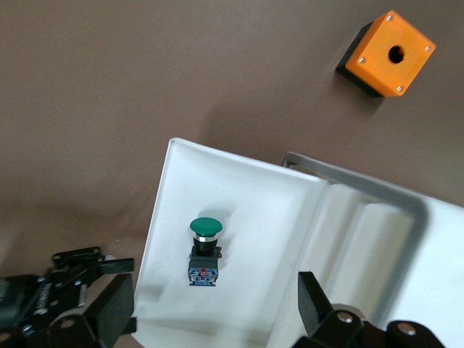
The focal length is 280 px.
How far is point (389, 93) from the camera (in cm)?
36.6
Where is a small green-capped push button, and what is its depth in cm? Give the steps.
Position in the image: (206, 228)
Endpoints: (190, 227), (222, 227)
Size in the image = 222 − 190 = 32 px
True size ≈ 3.7 cm
Depth = focal length × true size ÷ size in the image = 280 × 3.7 ÷ 32 = 32.4 cm
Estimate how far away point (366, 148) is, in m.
0.43
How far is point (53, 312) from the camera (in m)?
0.31
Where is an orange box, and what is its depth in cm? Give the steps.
Position in the image: (388, 52)
Endpoints: (357, 35), (415, 76)
Size in the image = √((415 − 357)² + (76 − 35)²) = 71 px
True size ≈ 9.5 cm
Depth = focal length × true size ÷ size in the image = 280 × 9.5 ÷ 71 = 37.5 cm
